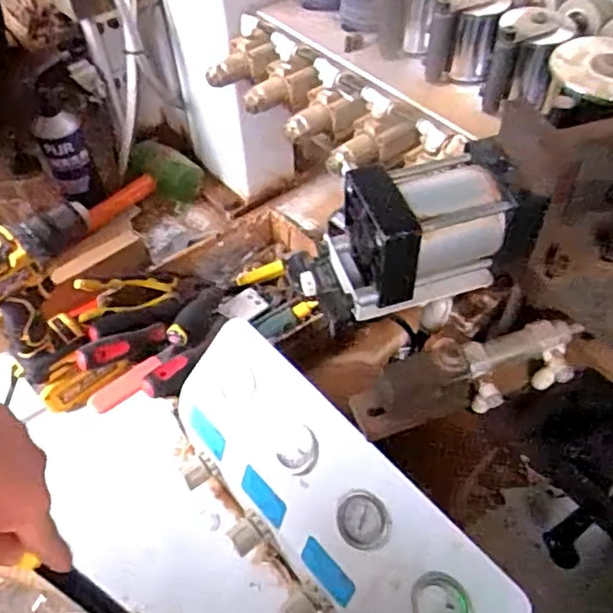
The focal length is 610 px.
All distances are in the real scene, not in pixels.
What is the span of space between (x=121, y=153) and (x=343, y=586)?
29.87 inches

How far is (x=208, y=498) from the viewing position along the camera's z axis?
0.687 m

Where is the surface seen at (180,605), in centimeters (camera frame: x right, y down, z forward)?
(-12.8, 30.5, 62.3)

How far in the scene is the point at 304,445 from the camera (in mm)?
565

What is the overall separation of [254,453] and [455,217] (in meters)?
0.309

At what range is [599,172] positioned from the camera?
16.41 inches

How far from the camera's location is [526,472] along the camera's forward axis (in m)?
0.685

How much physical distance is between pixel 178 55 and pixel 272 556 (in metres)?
0.704

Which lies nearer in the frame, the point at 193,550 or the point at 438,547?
the point at 438,547

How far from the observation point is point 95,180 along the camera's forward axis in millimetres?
958

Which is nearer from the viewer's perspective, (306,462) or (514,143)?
(514,143)

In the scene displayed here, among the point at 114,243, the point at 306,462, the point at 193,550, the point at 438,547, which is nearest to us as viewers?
the point at 438,547

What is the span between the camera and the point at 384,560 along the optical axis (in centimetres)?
51.0

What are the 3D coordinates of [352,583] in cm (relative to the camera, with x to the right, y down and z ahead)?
(4.0, 23.7, 52.4)

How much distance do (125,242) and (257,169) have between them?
25.0cm

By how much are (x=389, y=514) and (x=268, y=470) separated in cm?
12.5

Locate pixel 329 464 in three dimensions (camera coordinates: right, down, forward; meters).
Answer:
(0.020, 0.141, 0.547)

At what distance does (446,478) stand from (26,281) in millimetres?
501

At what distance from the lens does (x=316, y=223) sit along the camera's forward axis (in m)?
0.955

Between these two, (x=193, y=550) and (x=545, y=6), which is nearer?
(x=545, y=6)

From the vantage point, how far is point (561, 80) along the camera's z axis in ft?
1.679

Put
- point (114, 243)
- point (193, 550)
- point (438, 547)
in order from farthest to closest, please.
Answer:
1. point (114, 243)
2. point (193, 550)
3. point (438, 547)

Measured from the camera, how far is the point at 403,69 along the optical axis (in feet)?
2.107
